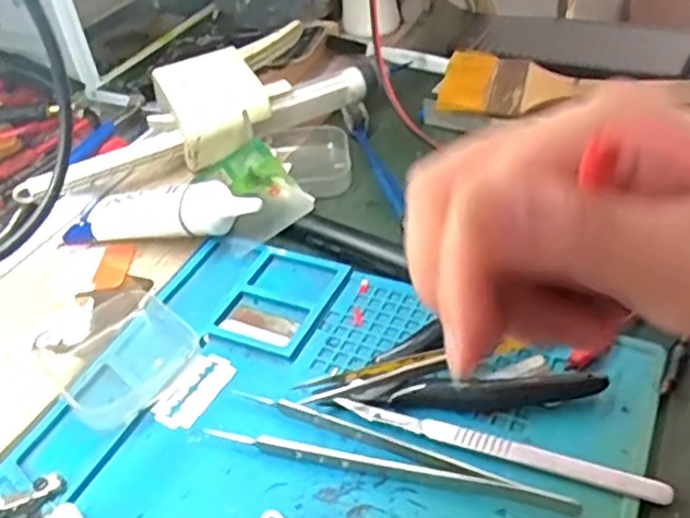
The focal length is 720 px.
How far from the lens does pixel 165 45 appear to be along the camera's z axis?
2.056 feet

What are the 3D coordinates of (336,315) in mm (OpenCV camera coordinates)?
(-4, 28, 365)

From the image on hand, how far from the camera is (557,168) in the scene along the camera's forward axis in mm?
170

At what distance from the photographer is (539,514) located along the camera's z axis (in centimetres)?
27.3

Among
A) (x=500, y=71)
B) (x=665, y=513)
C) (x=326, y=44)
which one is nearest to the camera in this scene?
(x=665, y=513)

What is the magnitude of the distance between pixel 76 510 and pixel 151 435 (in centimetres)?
4.4

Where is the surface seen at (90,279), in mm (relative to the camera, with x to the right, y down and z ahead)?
(-145, 11, 411)

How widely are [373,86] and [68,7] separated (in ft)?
0.760

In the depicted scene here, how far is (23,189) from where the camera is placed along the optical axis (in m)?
0.443

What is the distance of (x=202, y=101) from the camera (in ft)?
1.504

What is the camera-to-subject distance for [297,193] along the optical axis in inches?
16.62

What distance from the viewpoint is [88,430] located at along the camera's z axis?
0.317m

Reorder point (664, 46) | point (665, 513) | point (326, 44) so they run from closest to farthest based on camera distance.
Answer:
1. point (665, 513)
2. point (664, 46)
3. point (326, 44)

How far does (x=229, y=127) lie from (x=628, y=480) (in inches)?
12.12

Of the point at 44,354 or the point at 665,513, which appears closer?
the point at 665,513

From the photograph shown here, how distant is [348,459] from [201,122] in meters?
0.250

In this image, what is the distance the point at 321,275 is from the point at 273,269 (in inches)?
1.11

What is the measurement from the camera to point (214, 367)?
0.346 meters

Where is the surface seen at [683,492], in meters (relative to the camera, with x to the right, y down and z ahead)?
(0.130, 0.090, 0.278)

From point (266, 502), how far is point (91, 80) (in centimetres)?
39.3

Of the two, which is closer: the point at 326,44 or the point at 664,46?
the point at 664,46

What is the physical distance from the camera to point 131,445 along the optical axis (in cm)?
31.5

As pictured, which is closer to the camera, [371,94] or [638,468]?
[638,468]
